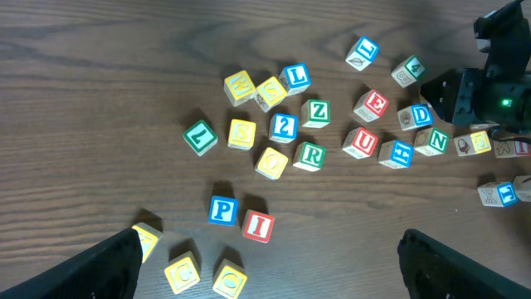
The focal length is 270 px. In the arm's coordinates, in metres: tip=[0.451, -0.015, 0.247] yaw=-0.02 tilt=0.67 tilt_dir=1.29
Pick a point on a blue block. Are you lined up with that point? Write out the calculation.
Blue block: pixel (224, 204)
Where the gripper would land if lowered straight down: (226, 214)
Gap right in the image ≈ -0.003 m
Gap up in the image ≈ 0.011 m
Image right, in the arm's axes = (cos(yaw), sin(yaw)) = (cos(-0.02), sin(-0.02)) = (1.000, -0.020)
Image up, in the arm's axes = (-sin(yaw), cos(yaw)) = (0.020, 1.000)
Move = gap right × image right + gap up × image up = -0.003 × (1.000, -0.020) + 0.011 × (0.020, 1.000) = (-0.003, 0.011) m
Goal = tip + move = (0.451, -0.015) + (-0.003, 0.011) = (0.448, -0.004) m
Length of the move = √((-0.003)² + 0.011²) = 0.011 m
Lined up (within 0.02 m)? 0.011 < 0.02, so yes
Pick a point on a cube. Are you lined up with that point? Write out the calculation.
Cube: pixel (362, 54)
Where the gripper would land if lowered straight down: (226, 214)
Gap right in the image ≈ 0.180 m
Gap up in the image ≈ 0.221 m
Image right, in the arm's axes = (cos(yaw), sin(yaw)) = (cos(-0.02), sin(-0.02)) = (1.000, -0.020)
Image up, in the arm's axes = (-sin(yaw), cos(yaw)) = (0.020, 1.000)
Move = gap right × image right + gap up × image up = 0.180 × (1.000, -0.020) + 0.221 × (0.020, 1.000) = (0.184, 0.217) m
Goal = tip + move = (0.451, -0.015) + (0.184, 0.217) = (0.635, 0.202) m
Length of the move = √(0.184² + 0.217²) = 0.285 m
Lined up (within 0.02 m)? 0.285 ≥ 0.02, so no
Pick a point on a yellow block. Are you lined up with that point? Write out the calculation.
Yellow block: pixel (181, 272)
Where the gripper would land if lowered straight down: (226, 214)
Gap right in the image ≈ -0.046 m
Gap up in the image ≈ -0.062 m
Image right, in the arm's axes = (cos(yaw), sin(yaw)) = (cos(-0.02), sin(-0.02)) = (1.000, -0.020)
Image up, in the arm's axes = (-sin(yaw), cos(yaw)) = (0.020, 1.000)
Move = gap right × image right + gap up × image up = -0.046 × (1.000, -0.020) + (-0.062) × (0.020, 1.000) = (-0.047, -0.061) m
Goal = tip + move = (0.451, -0.015) + (-0.047, -0.061) = (0.404, -0.076) m
Length of the move = √((-0.047)² + (-0.061)²) = 0.077 m
Lined up (within 0.02 m)? 0.077 ≥ 0.02, so no
